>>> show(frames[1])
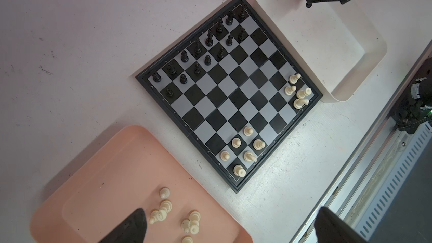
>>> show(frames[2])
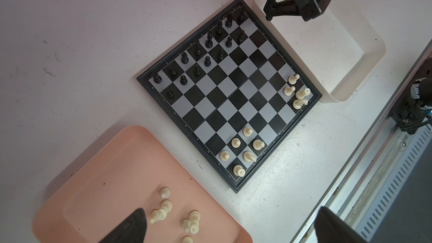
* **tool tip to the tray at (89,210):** 29cm
